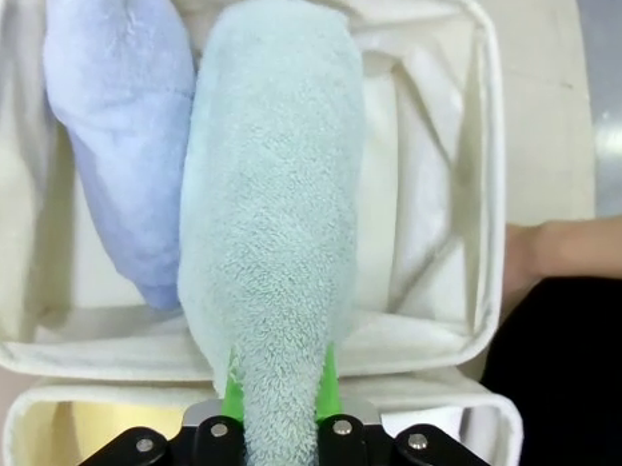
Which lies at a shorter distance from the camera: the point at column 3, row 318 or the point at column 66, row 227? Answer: the point at column 3, row 318
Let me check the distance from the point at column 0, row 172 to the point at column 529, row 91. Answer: 154.3cm
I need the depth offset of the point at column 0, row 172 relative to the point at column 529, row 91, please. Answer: -120.9cm
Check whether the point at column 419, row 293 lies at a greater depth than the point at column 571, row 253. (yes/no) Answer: no
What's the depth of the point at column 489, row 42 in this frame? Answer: 26.6cm
